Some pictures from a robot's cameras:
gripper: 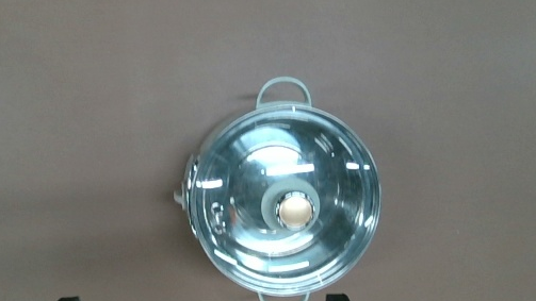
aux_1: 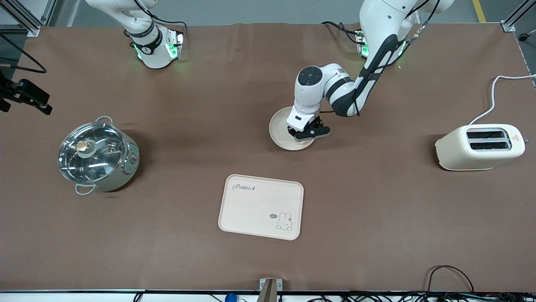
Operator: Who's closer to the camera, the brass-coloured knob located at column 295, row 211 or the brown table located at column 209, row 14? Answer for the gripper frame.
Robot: The brass-coloured knob
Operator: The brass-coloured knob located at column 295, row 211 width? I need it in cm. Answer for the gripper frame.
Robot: 4.1cm
